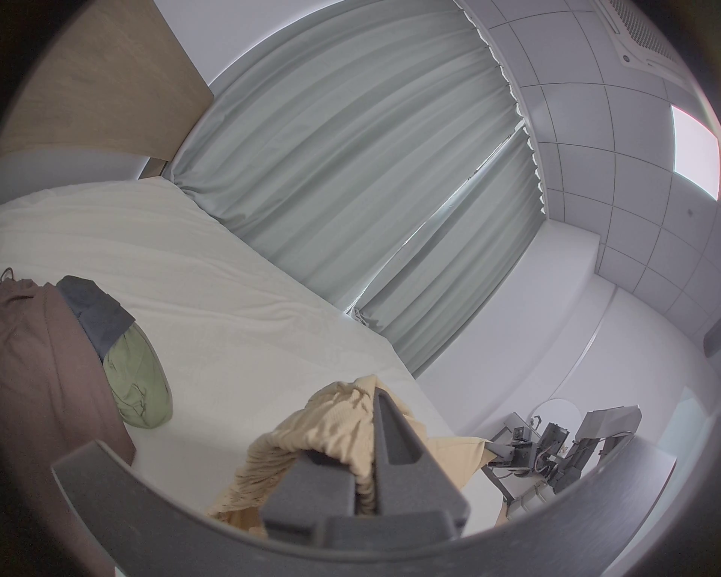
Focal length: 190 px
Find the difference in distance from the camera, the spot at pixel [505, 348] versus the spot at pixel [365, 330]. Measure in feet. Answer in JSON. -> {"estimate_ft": 0.8}
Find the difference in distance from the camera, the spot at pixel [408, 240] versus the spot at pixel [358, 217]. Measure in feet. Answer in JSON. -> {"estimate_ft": 0.7}
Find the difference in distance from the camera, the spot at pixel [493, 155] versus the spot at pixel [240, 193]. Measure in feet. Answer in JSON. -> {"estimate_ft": 1.4}
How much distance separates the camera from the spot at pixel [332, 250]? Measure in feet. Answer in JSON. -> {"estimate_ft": 4.0}
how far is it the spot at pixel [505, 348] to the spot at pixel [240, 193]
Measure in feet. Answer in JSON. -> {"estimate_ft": 8.4}
